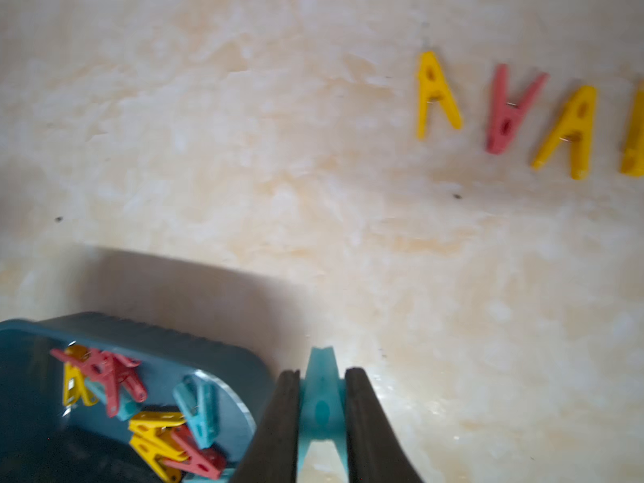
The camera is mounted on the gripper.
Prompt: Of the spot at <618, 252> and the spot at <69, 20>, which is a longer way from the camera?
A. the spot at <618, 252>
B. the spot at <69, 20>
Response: B. the spot at <69, 20>

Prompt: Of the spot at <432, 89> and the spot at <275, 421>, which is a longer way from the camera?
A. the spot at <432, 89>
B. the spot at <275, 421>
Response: A. the spot at <432, 89>

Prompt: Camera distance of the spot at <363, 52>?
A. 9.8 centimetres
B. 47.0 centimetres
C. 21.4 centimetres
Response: C. 21.4 centimetres

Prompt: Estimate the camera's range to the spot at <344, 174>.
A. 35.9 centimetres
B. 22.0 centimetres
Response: B. 22.0 centimetres

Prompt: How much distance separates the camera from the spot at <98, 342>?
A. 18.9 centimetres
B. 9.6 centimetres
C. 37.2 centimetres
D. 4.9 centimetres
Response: A. 18.9 centimetres

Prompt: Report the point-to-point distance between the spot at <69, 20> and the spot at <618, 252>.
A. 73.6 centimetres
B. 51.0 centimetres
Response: B. 51.0 centimetres

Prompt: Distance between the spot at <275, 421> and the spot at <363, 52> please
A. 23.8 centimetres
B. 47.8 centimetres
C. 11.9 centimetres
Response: A. 23.8 centimetres

